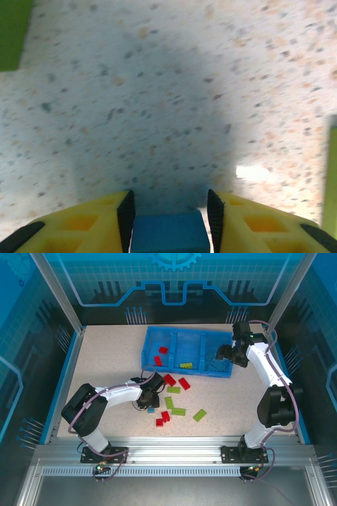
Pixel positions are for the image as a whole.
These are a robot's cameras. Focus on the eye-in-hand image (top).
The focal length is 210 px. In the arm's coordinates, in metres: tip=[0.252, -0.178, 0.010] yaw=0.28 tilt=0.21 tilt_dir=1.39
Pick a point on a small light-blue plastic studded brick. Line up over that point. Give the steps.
Small light-blue plastic studded brick: pixel (168, 232)
Going straight down, the gripper lands at: (170, 199)
Gap right in the picture ≈ -0.002 m
Gap up in the picture ≈ -0.009 m
Picture right, in the arm's axes = (cos(yaw), sin(yaw)) = (cos(0.28), sin(0.28)) = (0.961, 0.276)
Picture up, in the arm's axes = (-sin(yaw), cos(yaw)) = (-0.276, 0.961)
Move = gap right * picture right + gap up * picture up = -0.002 * (0.961, 0.276) + (-0.009) * (-0.276, 0.961) = (0.001, -0.009) m
New position = tip + move = (0.252, -0.178) + (0.001, -0.009) = (0.253, -0.187) m
Distance to move = sqrt(0.001^2 + (-0.009)^2) = 0.009 m
Lined up before the move (within 0.02 m)? 0.009 < 0.02, so yes
